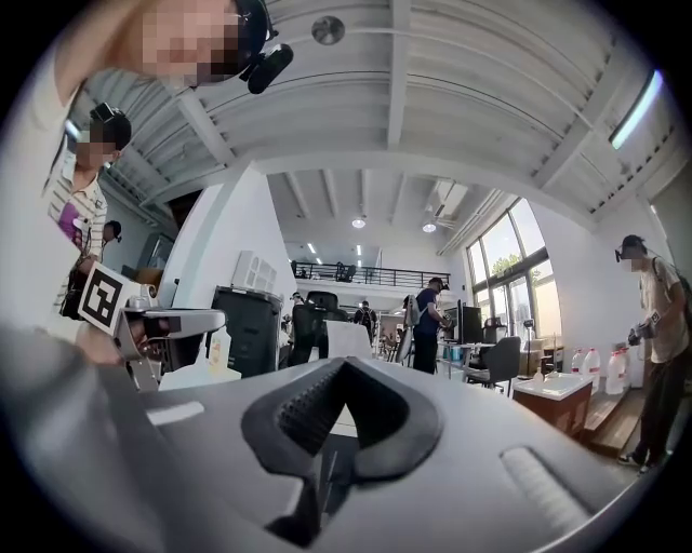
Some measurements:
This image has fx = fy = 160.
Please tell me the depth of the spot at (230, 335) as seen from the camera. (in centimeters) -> about 117.3cm
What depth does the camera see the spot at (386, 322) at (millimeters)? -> about 6975mm
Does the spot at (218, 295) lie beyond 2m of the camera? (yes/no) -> no
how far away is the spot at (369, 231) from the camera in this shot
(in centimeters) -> about 729.8cm
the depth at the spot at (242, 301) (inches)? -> about 50.2in
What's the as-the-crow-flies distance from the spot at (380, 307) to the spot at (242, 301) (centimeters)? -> about 658.8cm
